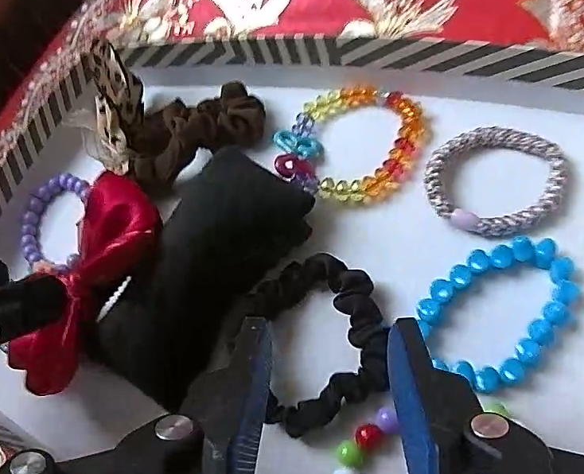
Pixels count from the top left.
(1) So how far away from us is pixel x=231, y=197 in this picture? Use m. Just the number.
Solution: 0.196
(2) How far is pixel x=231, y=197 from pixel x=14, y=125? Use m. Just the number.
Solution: 0.274
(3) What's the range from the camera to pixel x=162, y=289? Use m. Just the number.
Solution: 0.183
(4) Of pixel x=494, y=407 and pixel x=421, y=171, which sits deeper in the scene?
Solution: pixel x=421, y=171
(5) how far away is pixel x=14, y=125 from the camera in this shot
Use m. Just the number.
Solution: 0.357
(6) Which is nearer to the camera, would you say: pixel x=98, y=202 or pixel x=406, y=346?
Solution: pixel x=406, y=346
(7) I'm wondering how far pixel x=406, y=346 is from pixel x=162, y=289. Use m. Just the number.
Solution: 0.107
